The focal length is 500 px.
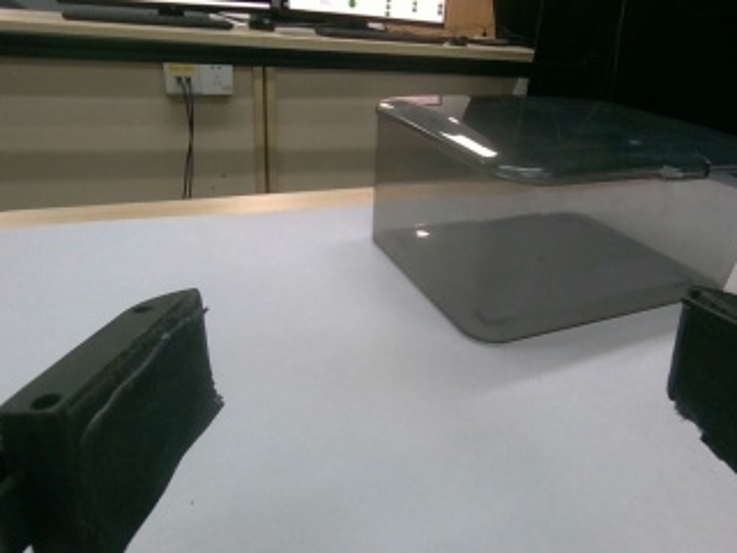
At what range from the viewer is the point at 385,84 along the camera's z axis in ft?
5.18

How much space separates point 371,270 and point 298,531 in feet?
0.64

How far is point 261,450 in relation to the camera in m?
0.20

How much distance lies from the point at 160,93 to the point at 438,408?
1.33 metres

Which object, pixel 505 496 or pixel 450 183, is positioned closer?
pixel 505 496

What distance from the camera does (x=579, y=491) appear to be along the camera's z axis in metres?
0.19

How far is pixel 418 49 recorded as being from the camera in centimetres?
130.2

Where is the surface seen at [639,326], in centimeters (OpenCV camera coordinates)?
(16.9, 3.1, 30.3)

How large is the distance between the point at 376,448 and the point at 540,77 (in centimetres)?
138.9

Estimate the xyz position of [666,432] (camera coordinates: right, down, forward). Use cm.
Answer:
(13.8, 7.2, 22.5)

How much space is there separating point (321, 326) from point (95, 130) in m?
1.28

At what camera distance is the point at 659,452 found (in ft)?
0.70

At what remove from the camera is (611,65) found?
135.4cm

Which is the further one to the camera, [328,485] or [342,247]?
[342,247]

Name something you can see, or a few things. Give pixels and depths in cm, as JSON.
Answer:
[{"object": "box", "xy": [570, 217], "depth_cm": 24.9}]

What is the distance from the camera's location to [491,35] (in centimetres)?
204.7

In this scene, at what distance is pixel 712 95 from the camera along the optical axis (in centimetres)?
120.2

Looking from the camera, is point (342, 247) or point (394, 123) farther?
point (342, 247)
